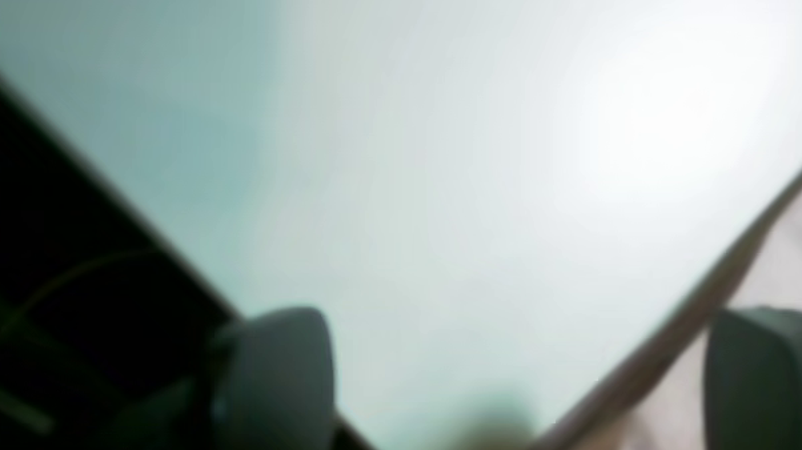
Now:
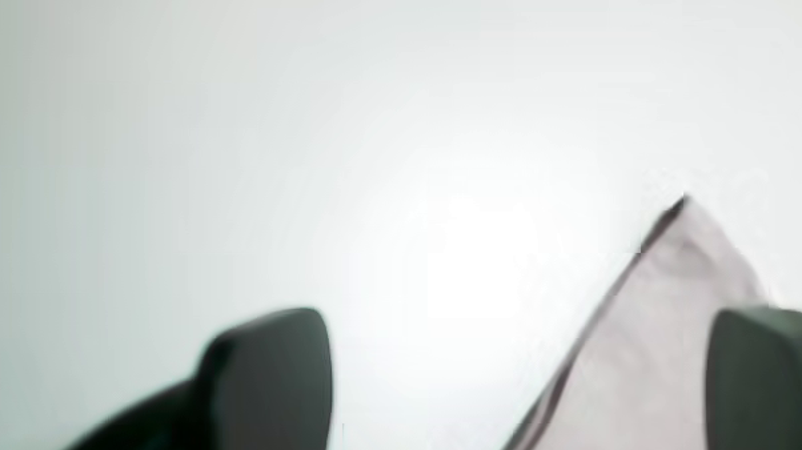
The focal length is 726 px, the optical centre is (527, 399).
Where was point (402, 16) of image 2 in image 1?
out of view
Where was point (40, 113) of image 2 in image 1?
out of view
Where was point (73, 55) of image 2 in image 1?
out of view
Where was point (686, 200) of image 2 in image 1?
out of view
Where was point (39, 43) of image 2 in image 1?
out of view
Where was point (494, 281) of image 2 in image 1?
out of view
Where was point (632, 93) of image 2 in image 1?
out of view
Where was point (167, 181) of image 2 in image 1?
out of view
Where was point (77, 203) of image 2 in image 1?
out of view
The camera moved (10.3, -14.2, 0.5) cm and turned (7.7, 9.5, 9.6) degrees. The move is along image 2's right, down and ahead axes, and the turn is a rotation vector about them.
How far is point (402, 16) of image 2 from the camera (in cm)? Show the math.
Same point in image 1: out of view, so can't triangulate
Depth by eye ≈ 23.2 cm
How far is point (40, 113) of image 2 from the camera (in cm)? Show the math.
Same point in image 1: out of view, so can't triangulate
Depth by eye ≈ 18.9 cm
